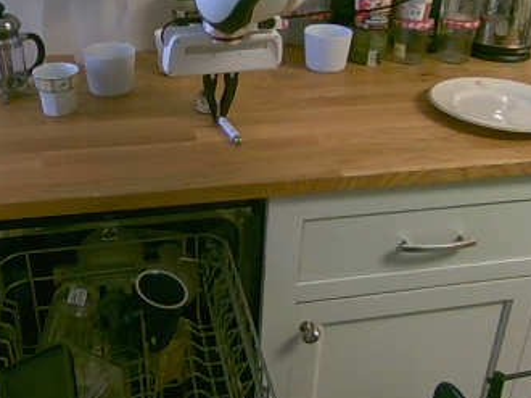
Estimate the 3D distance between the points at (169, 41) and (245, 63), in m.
0.137
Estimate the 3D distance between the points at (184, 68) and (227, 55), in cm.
7.5
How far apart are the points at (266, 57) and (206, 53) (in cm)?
10.4
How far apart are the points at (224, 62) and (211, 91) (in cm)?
6.0
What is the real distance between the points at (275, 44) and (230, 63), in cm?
8.0
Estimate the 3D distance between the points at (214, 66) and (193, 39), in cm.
6.4
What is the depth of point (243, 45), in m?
1.058
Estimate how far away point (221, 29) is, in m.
0.883
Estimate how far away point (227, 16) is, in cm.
85.9
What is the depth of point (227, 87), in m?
1.099
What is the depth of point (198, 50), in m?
1.044
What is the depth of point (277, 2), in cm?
89.4
